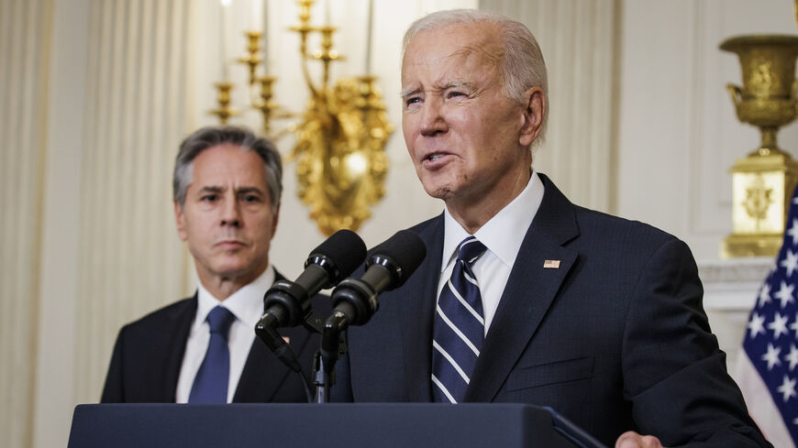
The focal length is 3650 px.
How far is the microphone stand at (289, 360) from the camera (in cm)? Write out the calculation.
Opposite edges: (262, 315), (308, 402)
True size parallel to the image plane ≈ 10.5 cm
Apparent size = sqrt((308 - 262)^2 + (402 - 315)^2) = 98 px
Depth = focal length * true size / apparent size = 3650 * 10.5 / 98 = 391.1 cm
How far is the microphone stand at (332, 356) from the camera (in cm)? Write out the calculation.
Opposite edges: (339, 310), (319, 403)
True size parallel to the image plane ≈ 10.1 cm
Apparent size = sqrt((339 - 319)^2 + (403 - 310)^2) = 95 px
Depth = focal length * true size / apparent size = 3650 * 10.1 / 95 = 388.1 cm
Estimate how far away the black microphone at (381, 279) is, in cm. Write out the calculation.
Opposite edges: (416, 233), (326, 326)
True size parallel to the image plane ≈ 13.7 cm
Apparent size = sqrt((416 - 326)^2 + (326 - 233)^2) = 129 px
Depth = focal length * true size / apparent size = 3650 * 13.7 / 129 = 387.6 cm
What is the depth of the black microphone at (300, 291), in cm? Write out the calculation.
Opposite edges: (257, 332), (356, 233)
True size parallel to the image plane ≈ 15.0 cm
Apparent size = sqrt((356 - 257)^2 + (332 - 233)^2) = 140 px
Depth = focal length * true size / apparent size = 3650 * 15.0 / 140 = 391.1 cm
